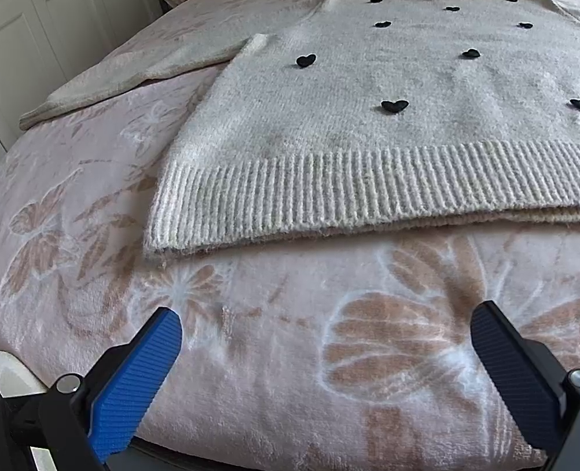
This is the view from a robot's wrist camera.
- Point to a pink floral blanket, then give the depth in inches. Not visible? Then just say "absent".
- (268,376), 6.0 in
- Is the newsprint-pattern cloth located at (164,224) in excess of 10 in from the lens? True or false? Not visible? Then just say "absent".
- absent
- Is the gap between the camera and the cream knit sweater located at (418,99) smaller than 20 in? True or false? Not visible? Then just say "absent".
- true
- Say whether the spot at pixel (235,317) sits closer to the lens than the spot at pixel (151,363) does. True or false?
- false
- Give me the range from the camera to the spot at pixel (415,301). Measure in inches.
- 6.2 in
